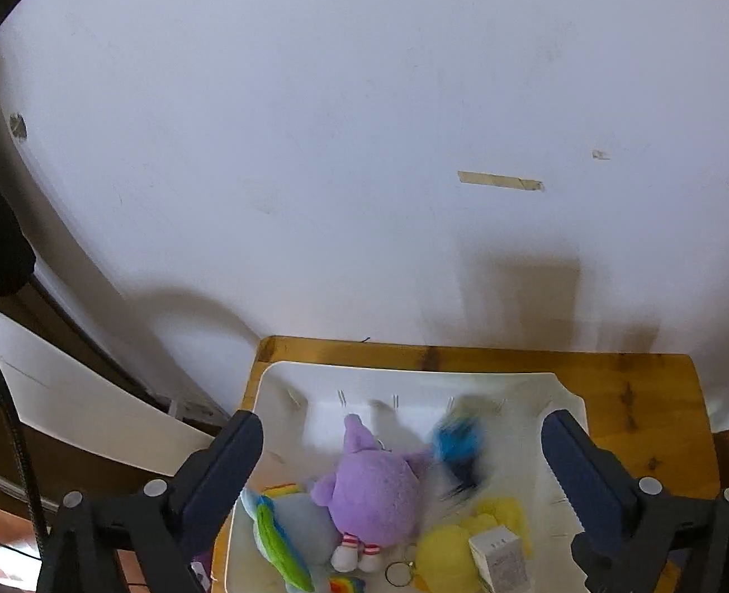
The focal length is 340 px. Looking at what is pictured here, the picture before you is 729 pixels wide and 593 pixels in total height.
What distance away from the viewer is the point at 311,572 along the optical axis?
0.22 m

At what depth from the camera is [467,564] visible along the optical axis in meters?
0.20

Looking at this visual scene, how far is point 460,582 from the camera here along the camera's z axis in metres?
0.19

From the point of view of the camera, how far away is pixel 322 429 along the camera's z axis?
1.104 feet

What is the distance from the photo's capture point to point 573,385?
32.1cm

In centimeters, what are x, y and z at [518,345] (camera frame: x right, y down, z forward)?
(17.5, 5.5, 36.0)

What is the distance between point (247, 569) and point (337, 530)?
90 mm

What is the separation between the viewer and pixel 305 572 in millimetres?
206

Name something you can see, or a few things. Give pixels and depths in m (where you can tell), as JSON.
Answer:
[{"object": "white bin", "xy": [543, 390]}, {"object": "yellow plush", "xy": [448, 558]}, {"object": "white medicine box", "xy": [501, 564], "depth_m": 0.177}, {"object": "purple plush", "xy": [375, 494]}, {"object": "blue-green plush", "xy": [286, 536]}, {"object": "white wall", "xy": [398, 166]}]

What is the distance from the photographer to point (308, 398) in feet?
1.15

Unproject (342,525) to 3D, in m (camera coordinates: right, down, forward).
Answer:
(-0.022, 0.191, 0.242)

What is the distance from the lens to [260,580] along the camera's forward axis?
209mm
